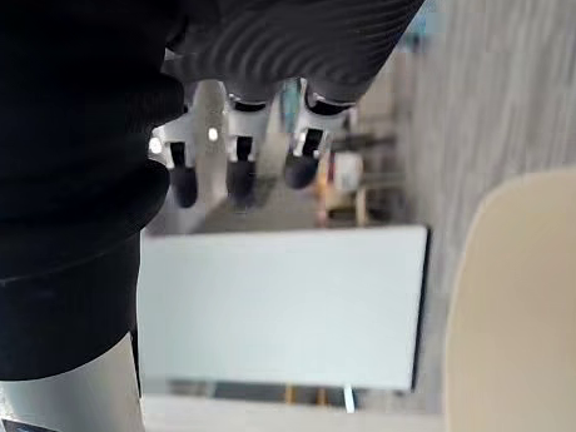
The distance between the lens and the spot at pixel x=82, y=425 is 6.5 centimetres.
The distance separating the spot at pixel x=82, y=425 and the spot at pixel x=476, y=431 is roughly 47.2 centimetres.
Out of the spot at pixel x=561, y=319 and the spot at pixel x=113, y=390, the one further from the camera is the spot at pixel x=561, y=319.
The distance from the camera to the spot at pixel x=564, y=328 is 37.0 centimetres.
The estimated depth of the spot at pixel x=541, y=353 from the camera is 38.3 centimetres.
